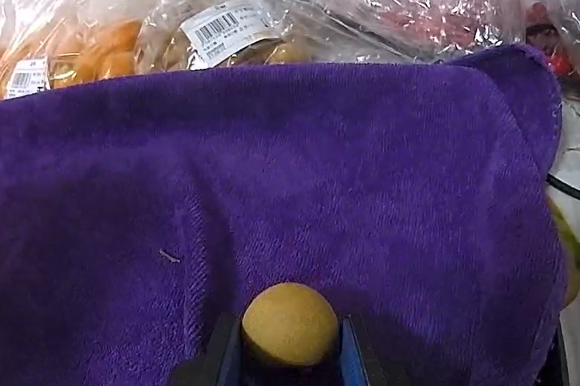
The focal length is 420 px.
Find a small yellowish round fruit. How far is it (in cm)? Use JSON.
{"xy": [288, 326], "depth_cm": 10.9}
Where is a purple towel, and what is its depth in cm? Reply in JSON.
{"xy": [134, 210], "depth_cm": 17.5}
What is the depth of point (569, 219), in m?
0.149
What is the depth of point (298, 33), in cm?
19.4
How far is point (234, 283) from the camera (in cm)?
14.3
